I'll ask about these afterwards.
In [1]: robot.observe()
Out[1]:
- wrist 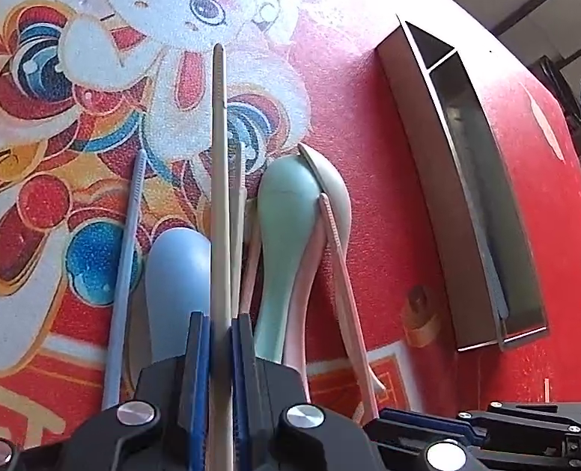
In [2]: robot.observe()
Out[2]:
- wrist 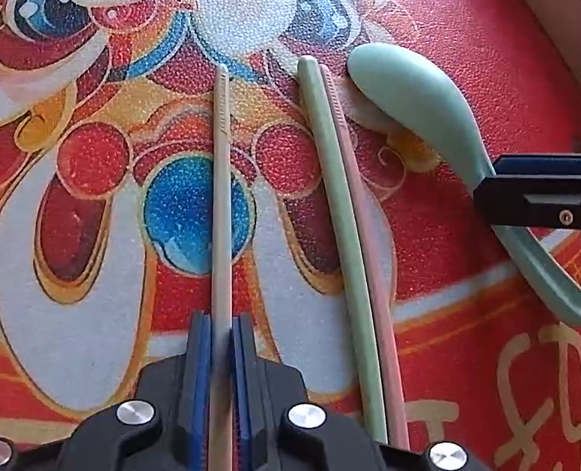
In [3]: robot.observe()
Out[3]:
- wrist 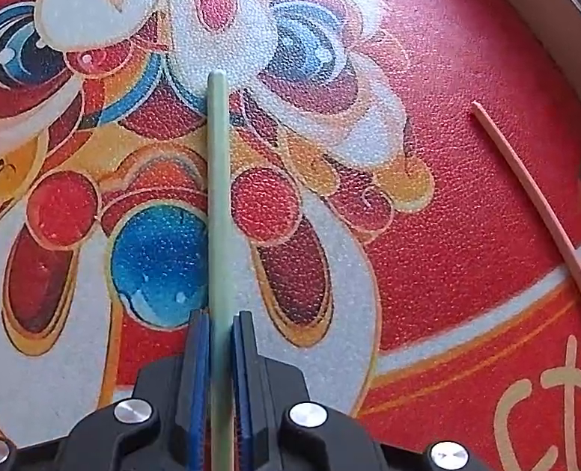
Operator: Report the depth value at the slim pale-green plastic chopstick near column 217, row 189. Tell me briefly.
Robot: Roughly 147 mm from the viewpoint.
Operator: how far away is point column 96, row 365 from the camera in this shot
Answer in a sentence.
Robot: It's about 119 mm away.
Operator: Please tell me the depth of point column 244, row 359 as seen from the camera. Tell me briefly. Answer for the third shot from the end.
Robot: Estimated at 102 mm.
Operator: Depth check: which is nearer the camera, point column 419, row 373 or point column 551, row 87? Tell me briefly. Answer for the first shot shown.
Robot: Point column 419, row 373, I think.
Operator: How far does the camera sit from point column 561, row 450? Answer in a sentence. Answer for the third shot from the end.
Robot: It's about 188 mm away.
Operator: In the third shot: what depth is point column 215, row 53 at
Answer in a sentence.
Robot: It's 171 mm away.
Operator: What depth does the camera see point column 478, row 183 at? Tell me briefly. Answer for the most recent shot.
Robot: 178 mm.
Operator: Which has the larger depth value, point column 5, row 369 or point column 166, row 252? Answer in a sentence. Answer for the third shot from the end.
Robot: The farther one is point column 166, row 252.
